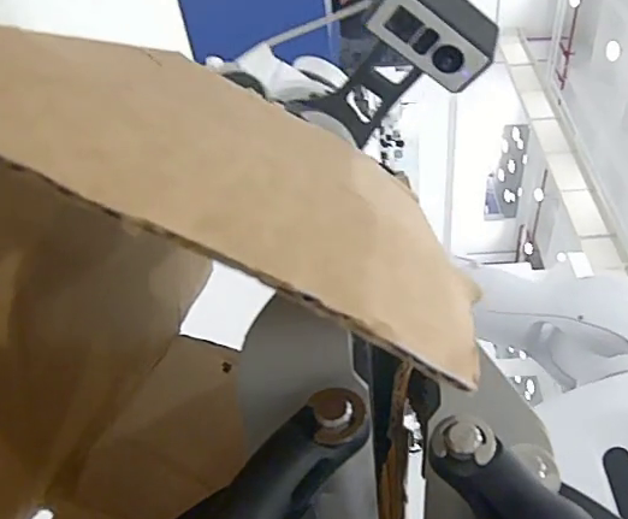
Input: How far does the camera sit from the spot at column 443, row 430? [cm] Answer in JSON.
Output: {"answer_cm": 8.8}
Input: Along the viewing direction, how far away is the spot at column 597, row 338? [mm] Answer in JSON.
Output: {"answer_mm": 589}
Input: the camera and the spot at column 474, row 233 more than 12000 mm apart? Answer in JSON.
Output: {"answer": false}
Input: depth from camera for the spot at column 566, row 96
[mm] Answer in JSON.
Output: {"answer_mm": 7019}
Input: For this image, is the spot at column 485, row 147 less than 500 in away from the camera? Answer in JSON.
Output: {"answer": true}
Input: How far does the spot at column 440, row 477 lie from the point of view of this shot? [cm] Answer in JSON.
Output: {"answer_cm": 8.6}
